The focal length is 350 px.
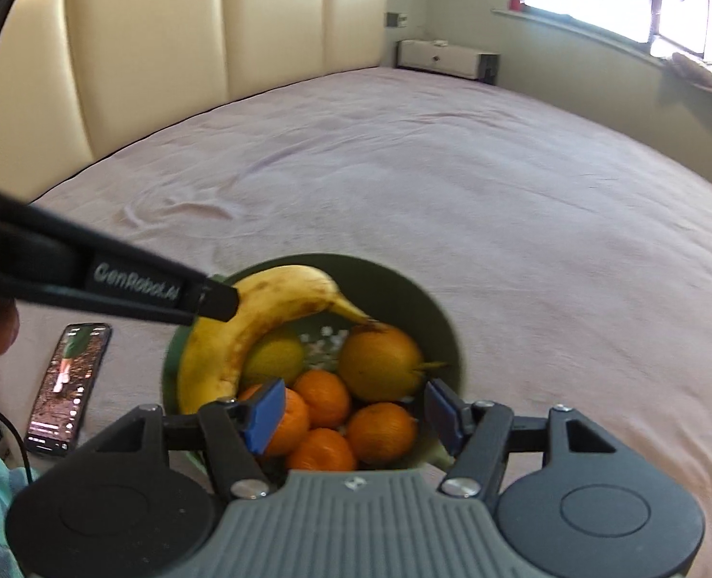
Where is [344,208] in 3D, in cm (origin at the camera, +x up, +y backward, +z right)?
(11.0, -48.5, -1.5)

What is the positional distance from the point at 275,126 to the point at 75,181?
1.649 ft

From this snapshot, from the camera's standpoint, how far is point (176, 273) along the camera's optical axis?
9.0 centimetres

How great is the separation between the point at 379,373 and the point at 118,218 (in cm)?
49.7

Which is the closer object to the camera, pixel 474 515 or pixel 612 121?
pixel 474 515

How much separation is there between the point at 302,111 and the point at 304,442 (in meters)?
0.870

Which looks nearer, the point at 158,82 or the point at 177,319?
the point at 177,319

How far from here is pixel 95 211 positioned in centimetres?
50.5

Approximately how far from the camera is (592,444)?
67mm

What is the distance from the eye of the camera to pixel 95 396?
0.260m

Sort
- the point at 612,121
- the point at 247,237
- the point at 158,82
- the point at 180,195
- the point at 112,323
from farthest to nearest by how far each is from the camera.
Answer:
the point at 612,121
the point at 158,82
the point at 180,195
the point at 247,237
the point at 112,323

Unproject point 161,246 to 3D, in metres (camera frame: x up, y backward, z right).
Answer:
(0.058, -0.423, -0.255)

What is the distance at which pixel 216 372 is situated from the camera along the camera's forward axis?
0.197m

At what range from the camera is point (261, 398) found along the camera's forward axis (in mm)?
105

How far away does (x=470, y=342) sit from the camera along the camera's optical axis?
0.319m

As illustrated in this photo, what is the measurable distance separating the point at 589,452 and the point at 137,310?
0.118 meters

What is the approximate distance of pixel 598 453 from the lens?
0.059 m

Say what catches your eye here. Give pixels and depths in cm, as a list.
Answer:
- green bowl [410, 294]: 26.5 cm
- oranges [321, 399]: 23.8 cm
